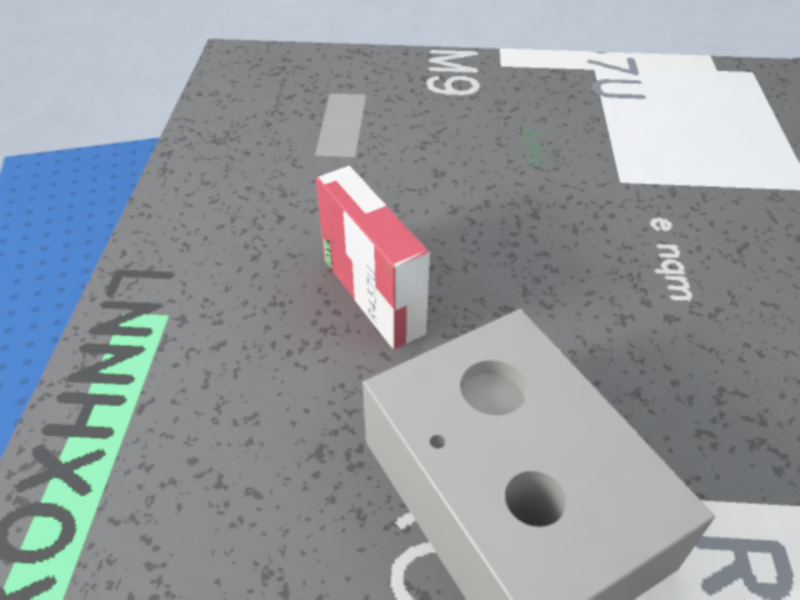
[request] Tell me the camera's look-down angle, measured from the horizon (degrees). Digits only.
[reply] 47
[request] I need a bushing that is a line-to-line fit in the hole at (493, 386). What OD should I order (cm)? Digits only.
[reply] 2
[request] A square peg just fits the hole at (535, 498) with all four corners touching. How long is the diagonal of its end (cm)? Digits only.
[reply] 2
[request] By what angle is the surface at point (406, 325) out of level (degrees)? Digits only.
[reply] 90
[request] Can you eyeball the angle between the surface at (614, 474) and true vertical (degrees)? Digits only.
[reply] 90
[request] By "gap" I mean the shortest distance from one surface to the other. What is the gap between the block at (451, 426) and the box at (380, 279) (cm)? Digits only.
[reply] 3
